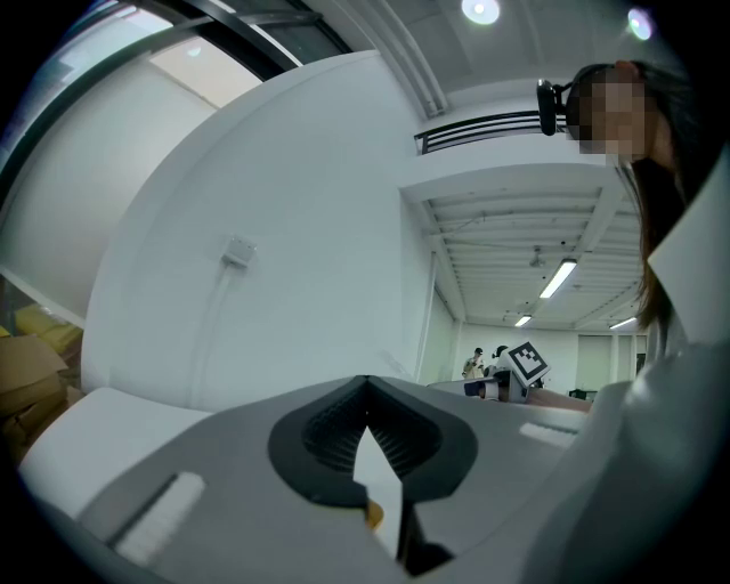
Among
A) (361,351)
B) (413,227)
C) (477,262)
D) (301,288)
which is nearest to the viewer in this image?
(301,288)

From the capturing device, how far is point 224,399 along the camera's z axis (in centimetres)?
42.0

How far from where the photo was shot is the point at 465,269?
292.9 cm

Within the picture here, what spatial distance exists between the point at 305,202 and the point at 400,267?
97.4 centimetres

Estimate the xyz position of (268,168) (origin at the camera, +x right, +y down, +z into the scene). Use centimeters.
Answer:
(-37.2, -47.6, 53.2)

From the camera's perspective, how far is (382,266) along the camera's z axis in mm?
1206

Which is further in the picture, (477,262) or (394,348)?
(477,262)

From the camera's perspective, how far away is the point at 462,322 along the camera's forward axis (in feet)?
17.342

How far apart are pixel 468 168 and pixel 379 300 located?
1.298 metres

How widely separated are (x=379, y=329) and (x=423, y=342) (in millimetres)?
1021

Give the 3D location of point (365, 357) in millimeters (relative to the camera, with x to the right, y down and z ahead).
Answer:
(4, 425, 1053)

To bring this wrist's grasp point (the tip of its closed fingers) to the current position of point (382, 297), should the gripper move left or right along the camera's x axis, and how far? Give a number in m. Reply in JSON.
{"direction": "right", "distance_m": 0.117}

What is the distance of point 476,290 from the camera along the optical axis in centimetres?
350.2

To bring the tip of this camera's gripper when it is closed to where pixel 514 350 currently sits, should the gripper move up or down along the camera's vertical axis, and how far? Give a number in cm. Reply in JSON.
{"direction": "down", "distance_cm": 4.0}

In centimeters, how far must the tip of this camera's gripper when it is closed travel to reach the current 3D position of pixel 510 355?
23.5

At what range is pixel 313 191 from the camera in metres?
0.711

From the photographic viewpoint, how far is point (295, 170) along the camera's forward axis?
629 millimetres

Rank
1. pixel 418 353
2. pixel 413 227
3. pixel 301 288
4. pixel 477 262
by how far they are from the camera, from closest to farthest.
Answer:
pixel 301 288 < pixel 413 227 < pixel 418 353 < pixel 477 262

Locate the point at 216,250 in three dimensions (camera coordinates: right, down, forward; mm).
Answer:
(-461, -126, 429)

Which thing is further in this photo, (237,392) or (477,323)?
(477,323)

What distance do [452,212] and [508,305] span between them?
331.8cm

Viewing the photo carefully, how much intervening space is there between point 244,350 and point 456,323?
5715mm

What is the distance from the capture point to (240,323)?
0.495 m

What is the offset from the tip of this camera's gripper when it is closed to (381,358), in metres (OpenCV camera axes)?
(0.114, 0.448, 1.107)

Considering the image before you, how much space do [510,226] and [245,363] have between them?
273.3 cm

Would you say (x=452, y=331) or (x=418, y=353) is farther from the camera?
(x=452, y=331)

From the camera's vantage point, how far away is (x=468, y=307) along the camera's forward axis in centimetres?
445.0
